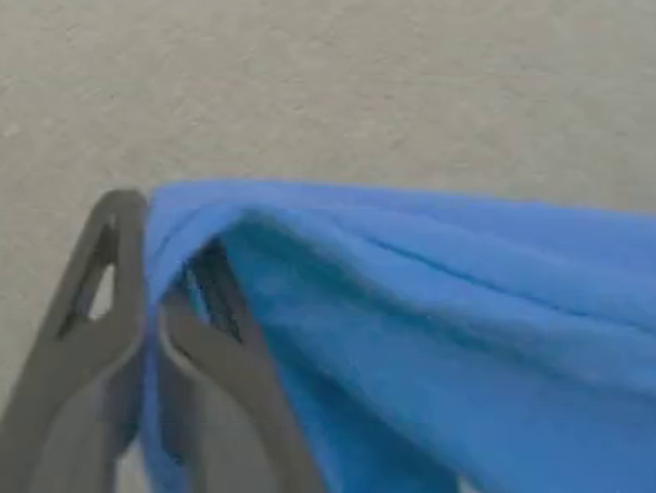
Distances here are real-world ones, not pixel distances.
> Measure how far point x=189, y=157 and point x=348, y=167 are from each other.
approx. 0.056m
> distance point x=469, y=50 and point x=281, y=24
approx. 0.074m
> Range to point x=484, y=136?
approx. 0.309m
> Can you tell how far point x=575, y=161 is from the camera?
approx. 0.305m
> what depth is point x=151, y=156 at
approx. 0.296m
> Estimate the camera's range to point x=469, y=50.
approx. 0.336m
